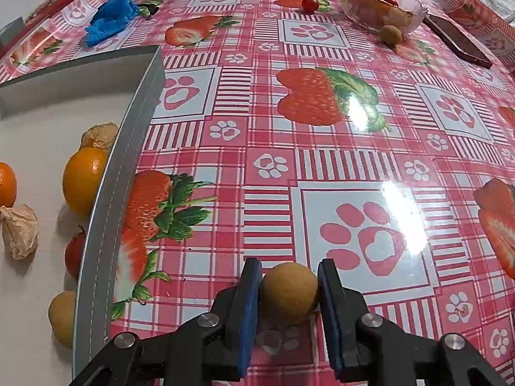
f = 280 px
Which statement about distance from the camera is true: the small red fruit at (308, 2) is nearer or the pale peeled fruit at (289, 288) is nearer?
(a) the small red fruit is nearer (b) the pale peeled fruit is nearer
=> (b) the pale peeled fruit is nearer
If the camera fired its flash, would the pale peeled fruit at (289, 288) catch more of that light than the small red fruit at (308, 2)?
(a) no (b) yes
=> (b) yes
